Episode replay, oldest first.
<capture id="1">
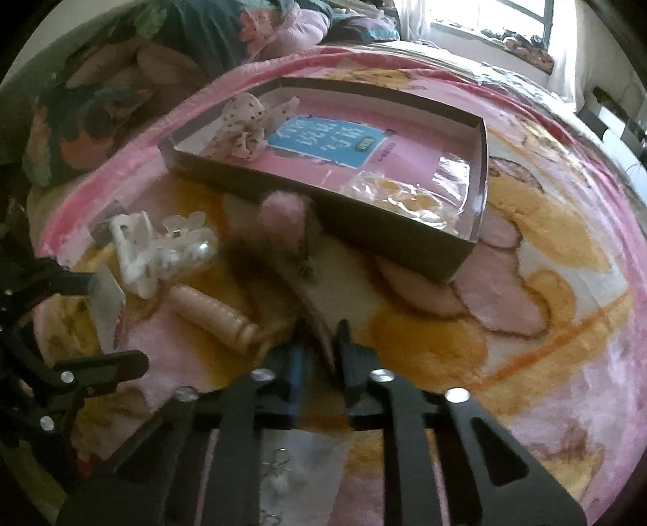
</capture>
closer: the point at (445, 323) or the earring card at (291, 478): earring card at (291, 478)
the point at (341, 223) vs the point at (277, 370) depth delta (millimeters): 67
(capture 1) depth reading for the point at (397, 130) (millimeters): 246
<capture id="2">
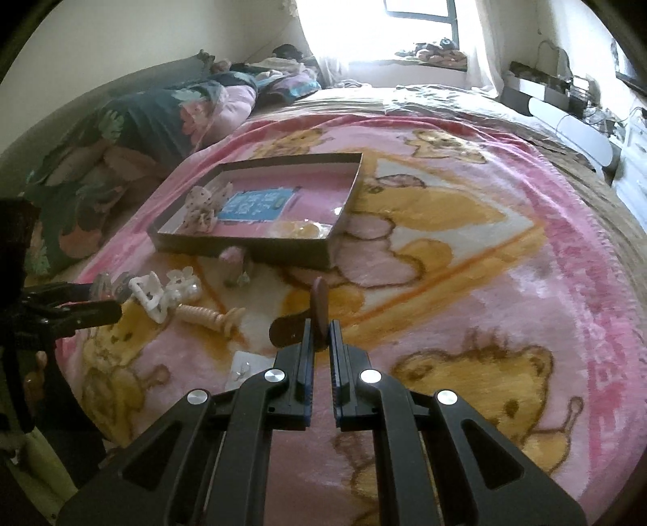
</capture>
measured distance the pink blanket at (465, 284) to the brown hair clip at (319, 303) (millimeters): 172
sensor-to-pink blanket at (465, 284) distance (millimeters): 216
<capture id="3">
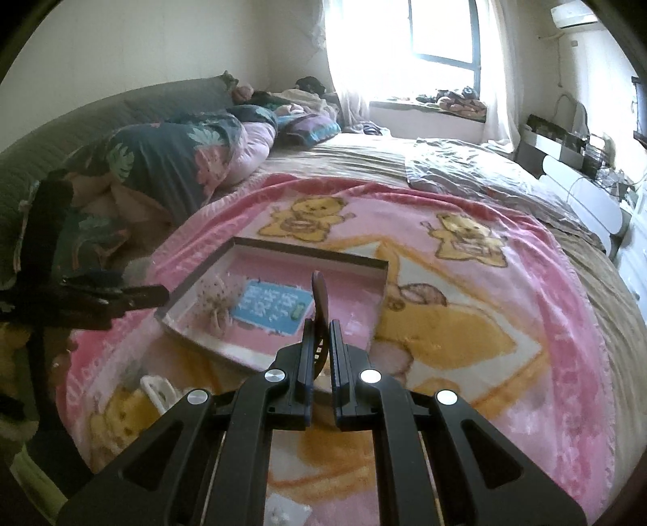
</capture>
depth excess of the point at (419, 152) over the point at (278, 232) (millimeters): 577
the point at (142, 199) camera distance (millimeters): 498
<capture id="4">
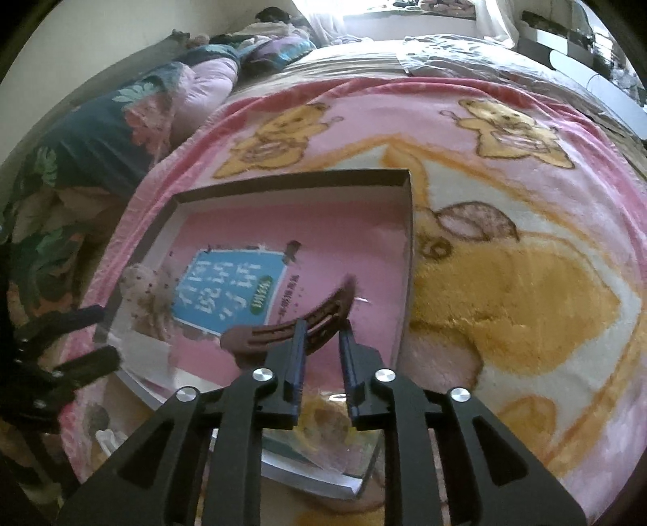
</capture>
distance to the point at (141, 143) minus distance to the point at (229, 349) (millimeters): 215
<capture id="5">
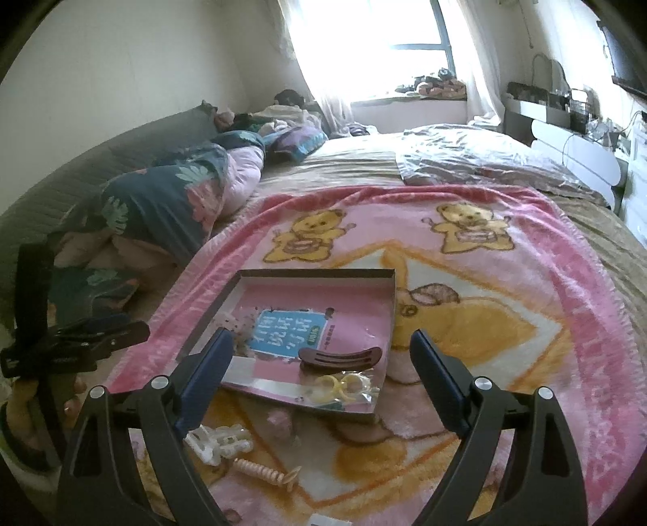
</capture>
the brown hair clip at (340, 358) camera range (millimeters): 300
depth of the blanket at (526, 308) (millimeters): 277
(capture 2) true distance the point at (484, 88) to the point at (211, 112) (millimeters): 2644
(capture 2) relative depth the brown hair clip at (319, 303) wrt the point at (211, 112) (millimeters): -467
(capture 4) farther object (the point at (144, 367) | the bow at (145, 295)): bow at (145, 295)
